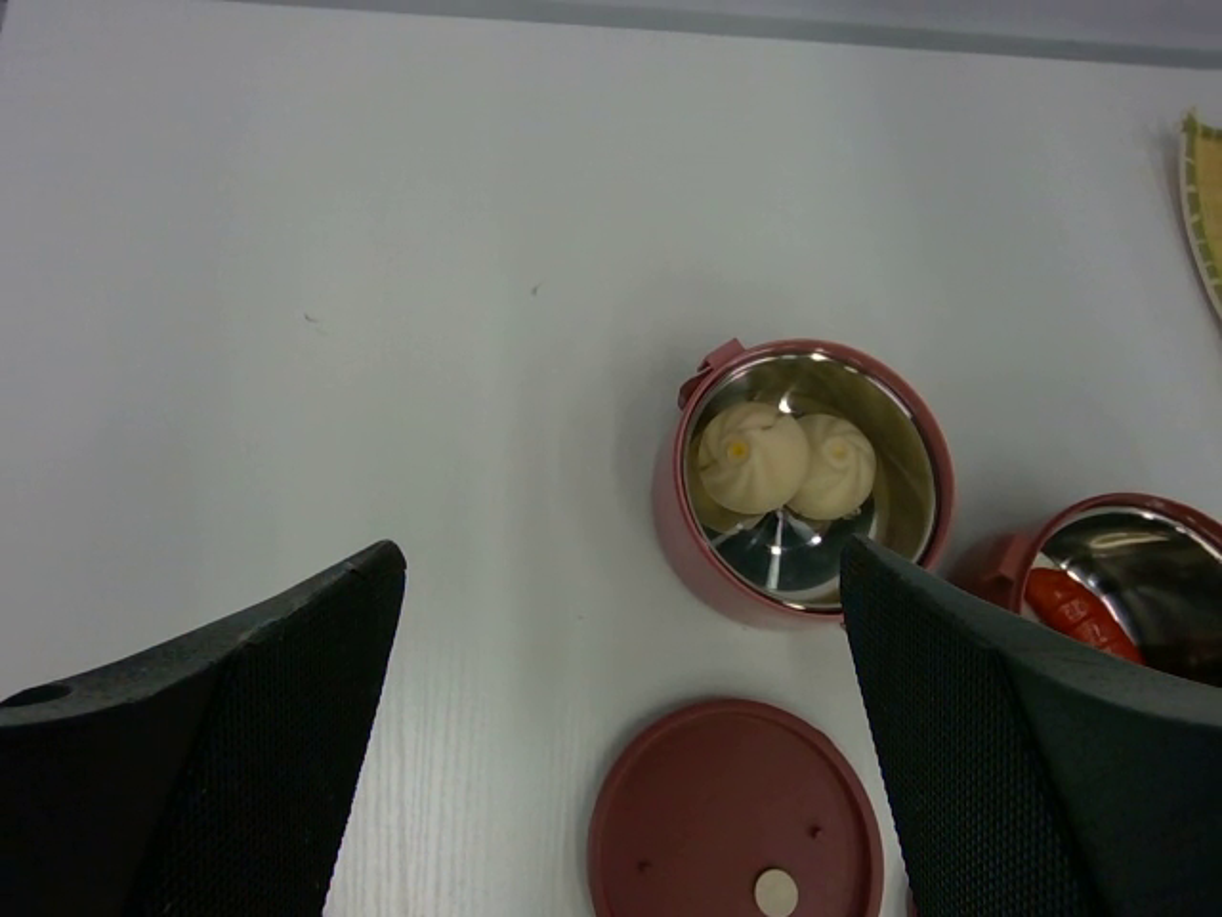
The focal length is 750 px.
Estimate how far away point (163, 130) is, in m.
0.449
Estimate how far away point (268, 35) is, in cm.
47.8
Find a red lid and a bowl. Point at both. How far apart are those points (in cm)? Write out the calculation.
Red lid: pixel (732, 793), depth: about 37.4 cm
Bowl: pixel (766, 568), depth: about 41.1 cm
Difference in the image plane: about 11.1 cm
Depth difference = 41.1 - 37.4 = 3.7 cm
Straight-line distance = sqrt(difference in the image plane^2 + depth difference^2) = sqrt(11.1^2 + 3.7^2) = 11.7 cm
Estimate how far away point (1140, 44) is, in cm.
57.4
